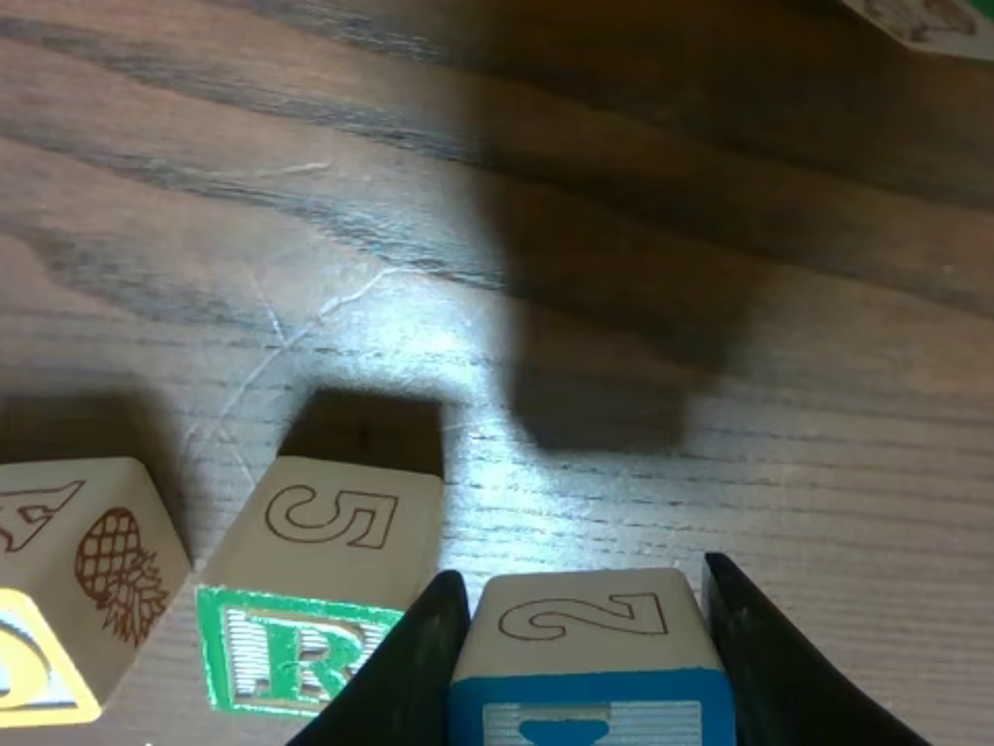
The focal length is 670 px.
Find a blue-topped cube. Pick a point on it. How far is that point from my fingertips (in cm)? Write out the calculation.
Where the fingertips would meet: pixel (563, 616), depth: about 9.5 cm
Blue-topped cube: pixel (576, 695), depth: about 7.1 cm
Ahead = object depth - fingertip depth = 7.1 - 9.5 = -2.4 cm
Right of the fingertips: about 0.1 cm
Down from the fingertips: about -0.1 cm
Distance = sqrt(ahead^2 + right^2 + down^2) = sqrt((-2.4)^2 + 0.1^2 + (-0.1)^2) = 2.4 cm
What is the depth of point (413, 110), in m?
0.09
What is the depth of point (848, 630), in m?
0.14
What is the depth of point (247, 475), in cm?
11.9
